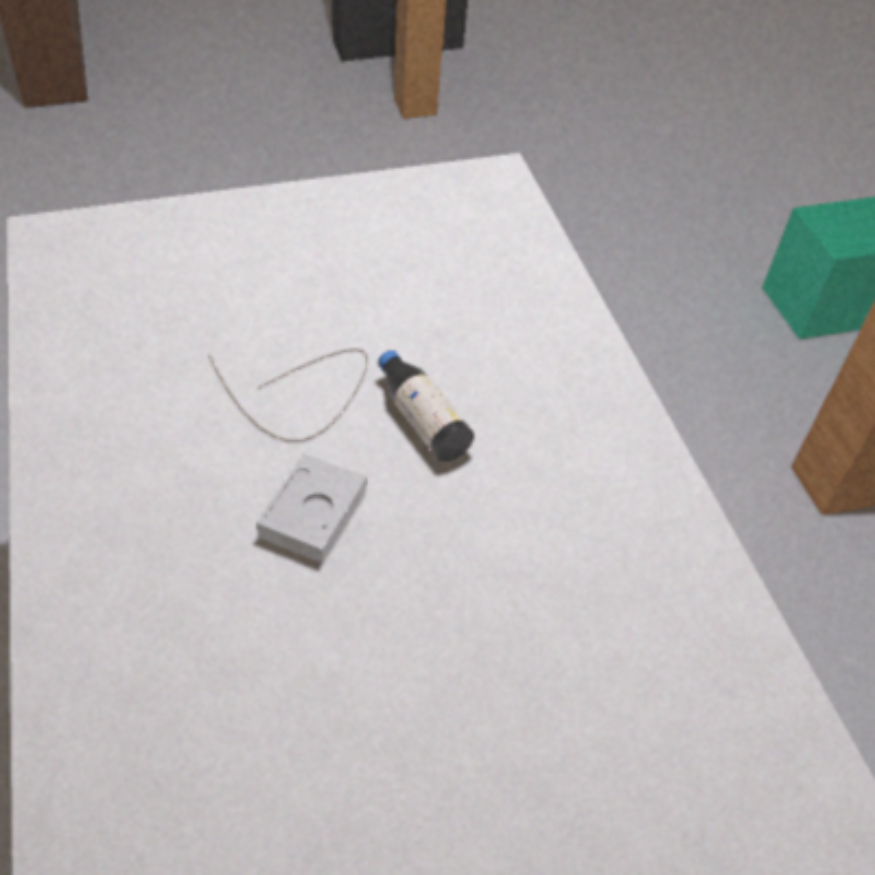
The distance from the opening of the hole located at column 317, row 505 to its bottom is 0.007 m.
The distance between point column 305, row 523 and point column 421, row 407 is 0.207 m.
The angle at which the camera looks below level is 48 degrees.
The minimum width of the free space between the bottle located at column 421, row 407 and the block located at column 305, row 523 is 0.089 m.
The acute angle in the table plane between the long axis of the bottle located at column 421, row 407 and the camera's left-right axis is 59 degrees.
